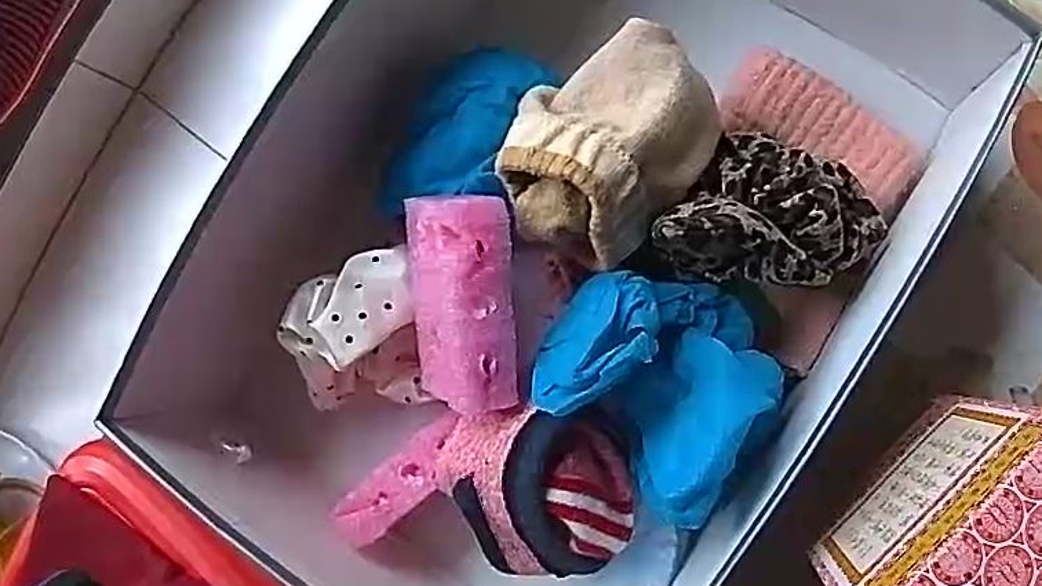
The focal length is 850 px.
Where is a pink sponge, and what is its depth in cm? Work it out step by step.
Pixel: (458, 237)
Opposite edges: (456, 195), (469, 414)
Apparent size = sqrt((469 - 456)**2 + (414 - 195)**2) = 219 px
True size ~ 6.9 cm
Distance = focal length * true size / apparent size = 850 * 6.9 / 219 = 26.8 cm
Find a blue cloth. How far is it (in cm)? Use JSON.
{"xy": [665, 355], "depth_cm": 26.6}
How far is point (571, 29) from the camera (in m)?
0.336
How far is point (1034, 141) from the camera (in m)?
0.312
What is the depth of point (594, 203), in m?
0.249
